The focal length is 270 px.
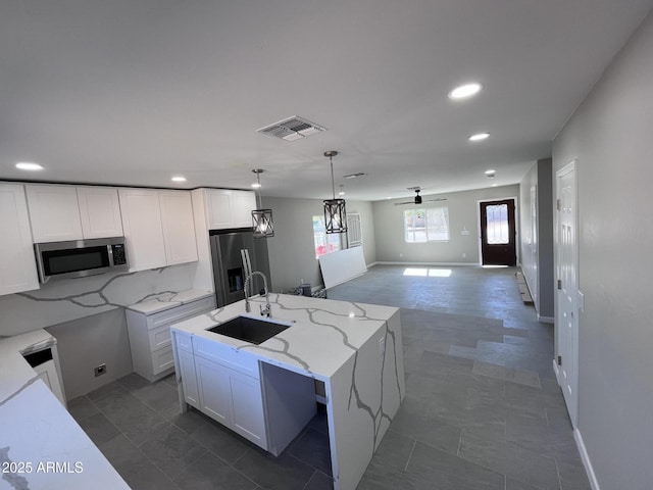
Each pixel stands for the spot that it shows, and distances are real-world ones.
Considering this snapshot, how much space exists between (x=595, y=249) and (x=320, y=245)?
20.2 feet

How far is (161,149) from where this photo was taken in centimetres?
208

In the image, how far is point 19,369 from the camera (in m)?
2.10

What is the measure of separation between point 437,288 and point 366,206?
4.22 m

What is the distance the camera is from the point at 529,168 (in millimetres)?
4680

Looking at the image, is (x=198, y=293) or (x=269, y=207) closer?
(x=198, y=293)

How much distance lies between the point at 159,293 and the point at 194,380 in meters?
1.86

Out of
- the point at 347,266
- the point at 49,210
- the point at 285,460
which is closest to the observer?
the point at 285,460

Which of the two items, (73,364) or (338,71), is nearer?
(338,71)

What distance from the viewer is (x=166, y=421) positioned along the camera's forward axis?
262 cm

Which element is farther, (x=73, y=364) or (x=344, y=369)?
(x=73, y=364)

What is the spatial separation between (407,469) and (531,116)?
2690 mm

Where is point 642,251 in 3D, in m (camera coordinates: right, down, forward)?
(1.29, 0.03, 1.12)

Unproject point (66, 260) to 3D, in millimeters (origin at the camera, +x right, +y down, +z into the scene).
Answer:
(-2686, 164, 2832)

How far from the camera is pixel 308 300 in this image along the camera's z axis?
10.3 ft

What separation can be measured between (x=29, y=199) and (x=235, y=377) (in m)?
2.66

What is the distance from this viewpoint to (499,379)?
2.86 m

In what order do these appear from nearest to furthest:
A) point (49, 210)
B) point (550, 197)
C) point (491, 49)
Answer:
point (491, 49), point (49, 210), point (550, 197)

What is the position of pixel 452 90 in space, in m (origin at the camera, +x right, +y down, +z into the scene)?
(0.67, -0.82, 1.46)

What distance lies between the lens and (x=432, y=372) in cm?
310

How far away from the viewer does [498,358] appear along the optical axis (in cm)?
325

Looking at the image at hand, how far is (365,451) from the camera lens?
1.97m

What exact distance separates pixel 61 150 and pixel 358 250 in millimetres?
7534
